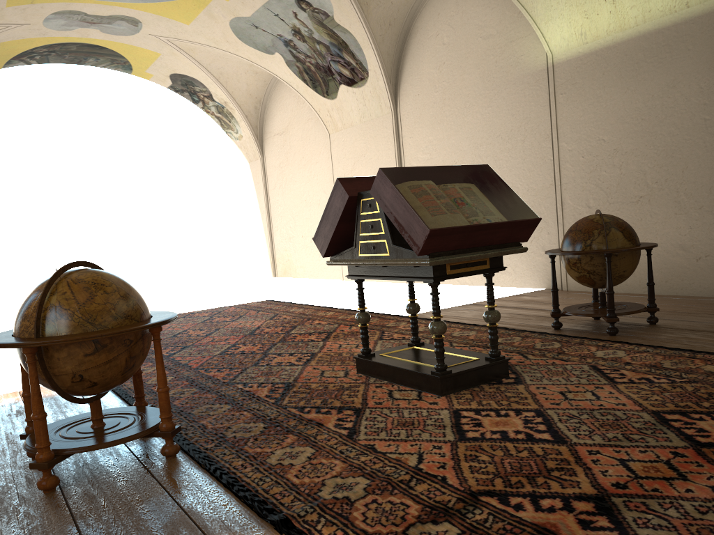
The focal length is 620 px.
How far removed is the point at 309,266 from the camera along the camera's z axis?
19.7 metres

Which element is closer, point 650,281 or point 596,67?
point 650,281

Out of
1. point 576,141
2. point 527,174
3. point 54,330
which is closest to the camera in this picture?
point 54,330

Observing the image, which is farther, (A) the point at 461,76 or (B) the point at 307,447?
(A) the point at 461,76

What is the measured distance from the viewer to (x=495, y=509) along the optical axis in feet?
10.2

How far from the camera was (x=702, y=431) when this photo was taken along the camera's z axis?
12.7ft

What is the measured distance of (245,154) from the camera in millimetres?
22378

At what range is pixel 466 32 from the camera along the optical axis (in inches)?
500

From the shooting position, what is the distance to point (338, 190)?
18.8 feet

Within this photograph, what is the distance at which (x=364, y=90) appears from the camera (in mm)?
15374

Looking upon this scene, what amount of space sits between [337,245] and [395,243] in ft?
3.12

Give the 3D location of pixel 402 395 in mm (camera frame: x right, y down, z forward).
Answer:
(392, 991, 5300)

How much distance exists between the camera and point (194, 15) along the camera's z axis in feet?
51.5

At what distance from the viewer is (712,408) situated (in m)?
4.27

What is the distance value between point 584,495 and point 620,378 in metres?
2.32

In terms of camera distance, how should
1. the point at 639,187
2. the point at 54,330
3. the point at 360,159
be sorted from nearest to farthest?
the point at 54,330 → the point at 639,187 → the point at 360,159

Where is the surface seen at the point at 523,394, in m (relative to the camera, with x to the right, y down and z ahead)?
(1.35, 0.93, 5.02)

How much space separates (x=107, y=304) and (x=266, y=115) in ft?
58.6

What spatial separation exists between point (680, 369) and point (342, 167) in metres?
12.9

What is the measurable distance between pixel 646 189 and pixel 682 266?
1334mm

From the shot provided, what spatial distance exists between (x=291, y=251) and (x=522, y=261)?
1015 cm

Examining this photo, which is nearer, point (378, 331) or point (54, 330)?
point (54, 330)

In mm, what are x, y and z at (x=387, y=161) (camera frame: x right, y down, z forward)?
(754, -2952, 15373)
